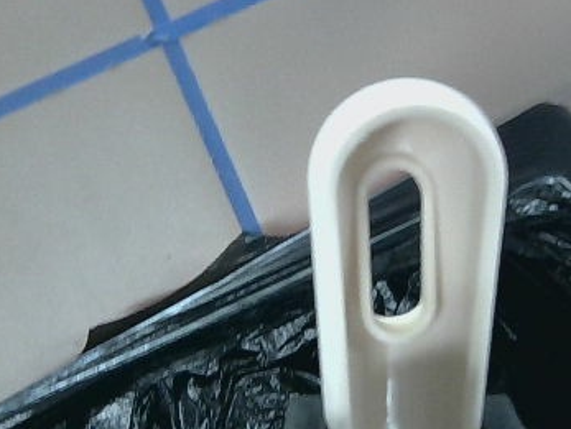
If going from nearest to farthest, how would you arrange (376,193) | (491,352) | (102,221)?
(376,193), (491,352), (102,221)

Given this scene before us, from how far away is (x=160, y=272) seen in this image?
1.376 feet

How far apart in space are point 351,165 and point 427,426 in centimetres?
5.9

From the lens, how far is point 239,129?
41.6 cm

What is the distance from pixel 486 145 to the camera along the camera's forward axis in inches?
4.99

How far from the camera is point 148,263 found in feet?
1.377

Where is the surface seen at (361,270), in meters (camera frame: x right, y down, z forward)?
(0.014, 0.010, 0.143)

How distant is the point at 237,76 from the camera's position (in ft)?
1.362

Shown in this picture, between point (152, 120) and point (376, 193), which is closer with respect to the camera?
point (376, 193)

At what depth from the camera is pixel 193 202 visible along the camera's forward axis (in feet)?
1.371

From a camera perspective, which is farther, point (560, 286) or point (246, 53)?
point (246, 53)

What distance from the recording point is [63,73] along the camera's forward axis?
418mm

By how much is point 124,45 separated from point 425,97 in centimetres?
32.0

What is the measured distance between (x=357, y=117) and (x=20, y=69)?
33.4 centimetres

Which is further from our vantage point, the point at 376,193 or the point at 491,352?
the point at 491,352

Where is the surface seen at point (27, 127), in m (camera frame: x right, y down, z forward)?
(-0.135, -0.046, 0.419)

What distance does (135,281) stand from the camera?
420mm

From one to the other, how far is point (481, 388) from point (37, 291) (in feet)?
1.060

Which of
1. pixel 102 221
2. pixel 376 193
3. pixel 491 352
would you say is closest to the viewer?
pixel 376 193

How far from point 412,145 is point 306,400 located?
2.20 inches

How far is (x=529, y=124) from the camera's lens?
394 millimetres

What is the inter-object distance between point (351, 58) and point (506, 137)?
92mm

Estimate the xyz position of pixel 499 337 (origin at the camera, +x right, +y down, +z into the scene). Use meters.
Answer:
(0.110, 0.064, 0.388)
